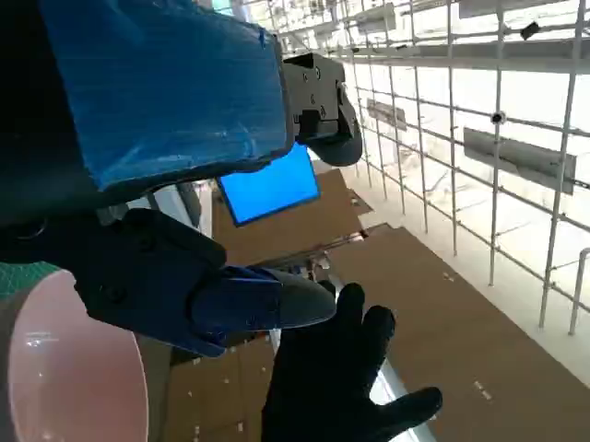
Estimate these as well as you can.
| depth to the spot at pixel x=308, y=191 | 4.7 feet |
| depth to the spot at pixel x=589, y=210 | 8.8 feet |
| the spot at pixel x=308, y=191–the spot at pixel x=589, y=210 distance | 8.1 feet |
